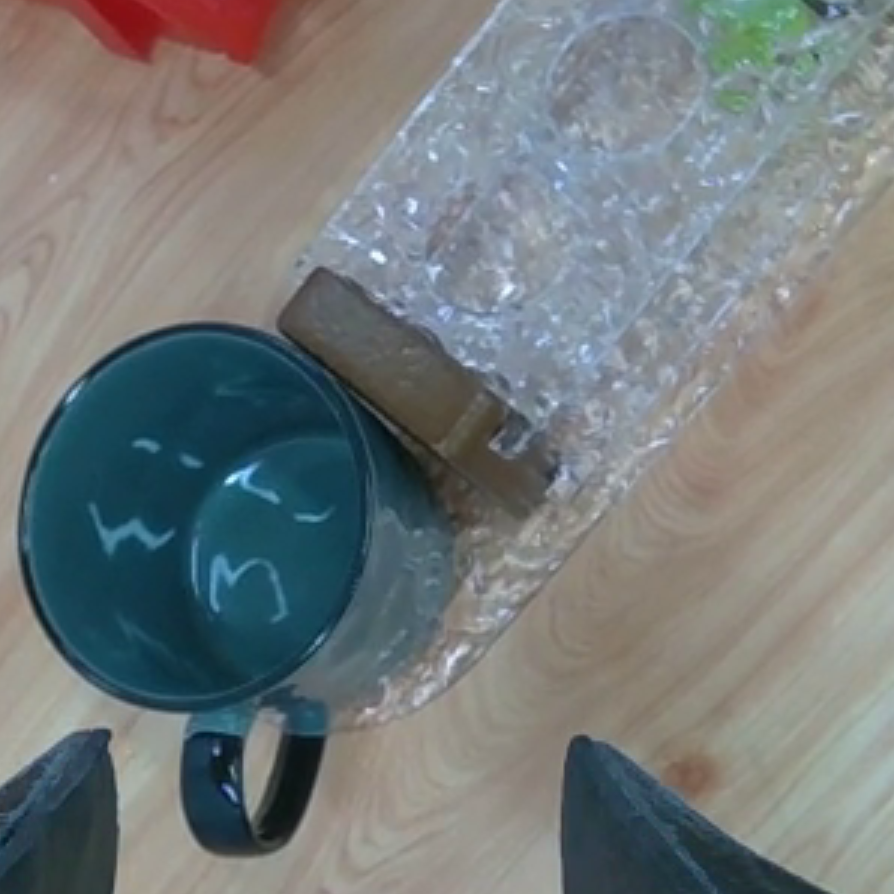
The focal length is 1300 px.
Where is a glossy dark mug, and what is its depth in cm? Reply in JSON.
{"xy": [232, 532], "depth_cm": 37.9}
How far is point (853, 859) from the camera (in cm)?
32.7
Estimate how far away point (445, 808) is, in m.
0.364
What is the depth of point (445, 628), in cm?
36.6
